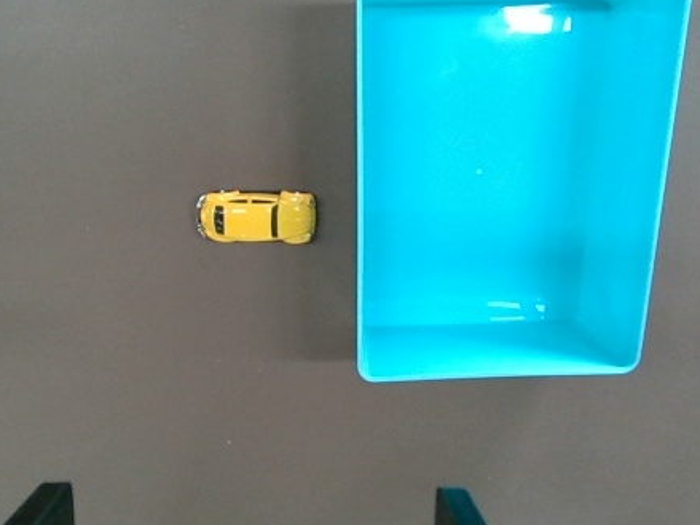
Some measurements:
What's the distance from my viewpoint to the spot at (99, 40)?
52.9 cm
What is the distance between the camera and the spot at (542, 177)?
59.4 cm
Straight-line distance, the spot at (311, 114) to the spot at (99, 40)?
19.8 cm
